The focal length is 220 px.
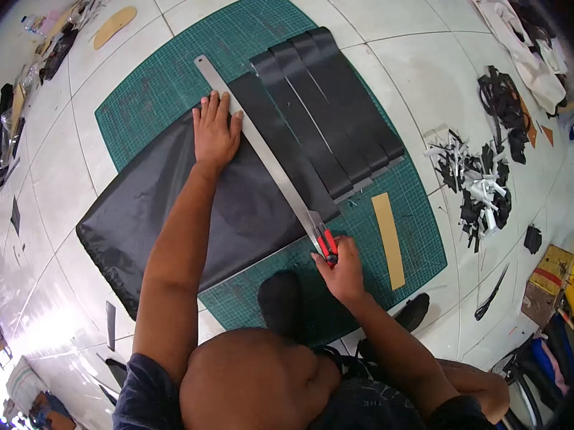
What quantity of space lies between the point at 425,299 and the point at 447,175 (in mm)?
334

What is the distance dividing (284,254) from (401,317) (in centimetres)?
38.0

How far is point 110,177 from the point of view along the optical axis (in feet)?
1.330

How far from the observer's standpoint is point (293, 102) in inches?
16.27

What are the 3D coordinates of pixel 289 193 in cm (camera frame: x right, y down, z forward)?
(0.4, -4.2, 43.0)

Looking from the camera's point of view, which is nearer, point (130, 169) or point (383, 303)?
point (130, 169)

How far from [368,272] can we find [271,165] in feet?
1.058

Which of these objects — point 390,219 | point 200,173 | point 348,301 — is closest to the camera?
point 200,173

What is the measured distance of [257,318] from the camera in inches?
19.16

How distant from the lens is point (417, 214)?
0.459 meters

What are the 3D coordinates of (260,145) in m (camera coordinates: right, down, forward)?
(-0.051, -0.137, 0.417)

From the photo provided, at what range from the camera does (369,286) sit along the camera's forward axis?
0.483 meters

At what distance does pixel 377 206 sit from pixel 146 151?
52.9 cm

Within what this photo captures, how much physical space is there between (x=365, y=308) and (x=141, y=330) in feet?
1.178

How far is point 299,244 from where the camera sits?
1.521 ft

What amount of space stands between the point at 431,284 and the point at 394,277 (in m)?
0.144

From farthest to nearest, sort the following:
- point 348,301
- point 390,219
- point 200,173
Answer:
point 390,219 → point 348,301 → point 200,173

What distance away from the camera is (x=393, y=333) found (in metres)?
0.321

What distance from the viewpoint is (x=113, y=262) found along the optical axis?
0.437 metres

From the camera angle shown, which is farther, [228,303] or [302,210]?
[228,303]

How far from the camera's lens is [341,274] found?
39.1cm

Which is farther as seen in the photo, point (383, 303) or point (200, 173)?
point (383, 303)

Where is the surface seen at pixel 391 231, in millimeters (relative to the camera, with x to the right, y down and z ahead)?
(239, 37, 461)
